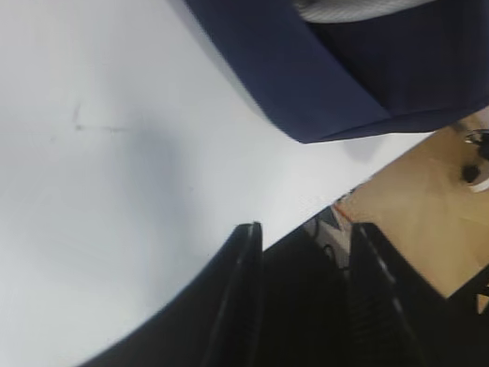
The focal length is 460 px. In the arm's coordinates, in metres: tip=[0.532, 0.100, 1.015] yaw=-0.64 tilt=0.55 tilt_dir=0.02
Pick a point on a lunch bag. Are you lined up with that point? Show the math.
Lunch bag: at (373, 66)
Where the gripper would land: (161, 167)
Gap right in the image ~ 0.083 m
Gap up in the image ~ 0.063 m
Image right, in the arm's axes = (cos(yaw), sin(yaw)) = (cos(-0.64), sin(-0.64)) = (0.802, -0.597)
Image up, in the arm's axes = (-sin(yaw), cos(yaw)) = (0.597, 0.802)
Move = gap right * image right + gap up * image up = 0.083 * (0.802, -0.597) + 0.063 * (0.597, 0.802) = (0.104, 0.001) m
Target = tip + move = (0.532, 0.100) + (0.104, 0.001) = (0.636, 0.101) m
Length of the move = sqrt(0.104**2 + 0.001**2) = 0.104 m
Lined up (within 0.02 m)? 0.104 >= 0.02, so no
